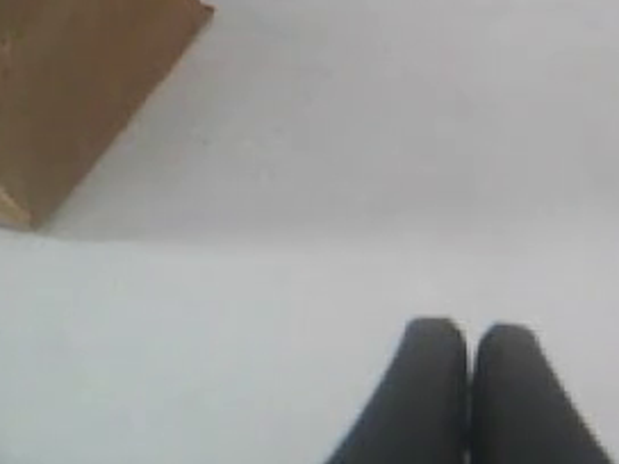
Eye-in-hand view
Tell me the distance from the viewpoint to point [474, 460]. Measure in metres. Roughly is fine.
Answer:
About 0.10 m.
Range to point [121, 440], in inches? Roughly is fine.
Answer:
The depth is 12 in.
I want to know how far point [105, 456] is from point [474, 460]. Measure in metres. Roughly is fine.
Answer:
0.22 m
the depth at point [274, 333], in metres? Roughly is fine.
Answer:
It's about 0.33 m away.
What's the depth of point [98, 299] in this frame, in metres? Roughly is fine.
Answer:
Approximately 0.34 m.
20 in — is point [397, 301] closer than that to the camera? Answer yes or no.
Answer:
yes
